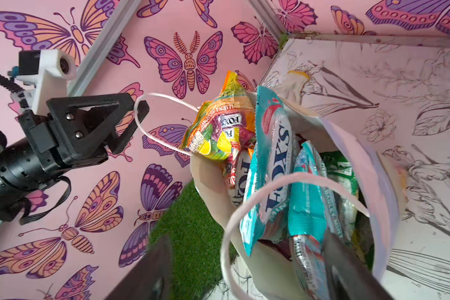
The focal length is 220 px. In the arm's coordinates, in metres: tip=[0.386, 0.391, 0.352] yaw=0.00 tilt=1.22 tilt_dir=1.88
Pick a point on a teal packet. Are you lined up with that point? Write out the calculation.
Teal packet: pixel (271, 158)
Where the gripper would land if it went straight down: (396, 281)
Error right in the picture ≈ -0.024 m
Error up in the picture ≈ 0.078 m
Picture right, in the arm's axes = (cos(yaw), sin(yaw)) = (cos(0.00), sin(0.00)) = (1.000, 0.000)
Picture up, in the arm's axes = (-sin(yaw), cos(yaw)) = (0.000, 1.000)
Move = error right × picture right + error up × picture up = -0.024 × (1.000, 0.000) + 0.078 × (0.000, 1.000) = (-0.024, 0.078) m
Goal = tip + move = (0.386, 0.391) + (-0.024, 0.078) = (0.362, 0.469) m
Distance to move = √((-0.024)² + 0.078²) = 0.082 m
Lined up (within 0.02 m)? 0.082 ≥ 0.02, so no
